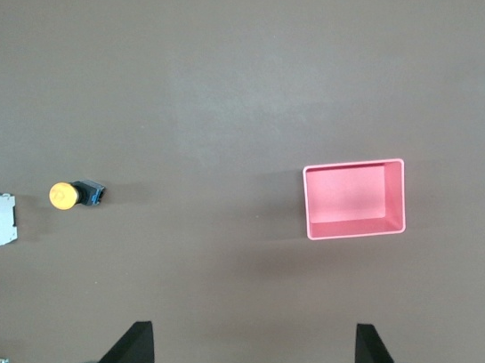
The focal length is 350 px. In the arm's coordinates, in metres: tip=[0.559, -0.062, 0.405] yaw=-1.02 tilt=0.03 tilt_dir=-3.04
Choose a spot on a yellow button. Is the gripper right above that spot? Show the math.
Yellow button: at (63, 196)
Going straight down, the gripper lands at: (275, 207)
Offset right in the picture ≈ -0.300 m
Offset up in the picture ≈ 0.031 m
Picture right, in the arm's axes = (cos(yaw), sin(yaw)) = (cos(-1.02), sin(-1.02)) = (0.523, -0.852)
Picture up, in the arm's axes = (-sin(yaw), cos(yaw)) = (0.852, 0.523)
Move = offset right × picture right + offset up × picture up = -0.300 × (0.523, -0.852) + 0.031 × (0.852, 0.523) = (-0.130, 0.272) m
Goal = tip + move = (0.559, -0.062) + (-0.130, 0.272) = (0.429, 0.210) m
Length of the move = √((-0.130)² + 0.272²) = 0.301 m
Lined up (within 0.02 m)? 0.301 ≥ 0.02, so no
